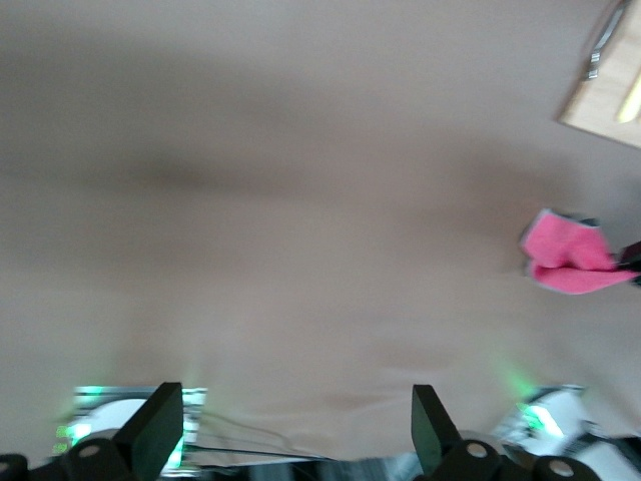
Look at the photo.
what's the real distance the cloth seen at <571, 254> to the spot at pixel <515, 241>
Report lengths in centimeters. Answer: 9.4 centimeters.
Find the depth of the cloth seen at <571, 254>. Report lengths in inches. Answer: 26.2 inches.
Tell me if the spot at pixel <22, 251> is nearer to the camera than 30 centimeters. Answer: Nope.
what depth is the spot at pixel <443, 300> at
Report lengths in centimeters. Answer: 72.0 centimeters.
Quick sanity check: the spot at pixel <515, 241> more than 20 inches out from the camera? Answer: Yep.
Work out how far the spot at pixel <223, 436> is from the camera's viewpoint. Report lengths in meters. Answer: 0.784 meters.
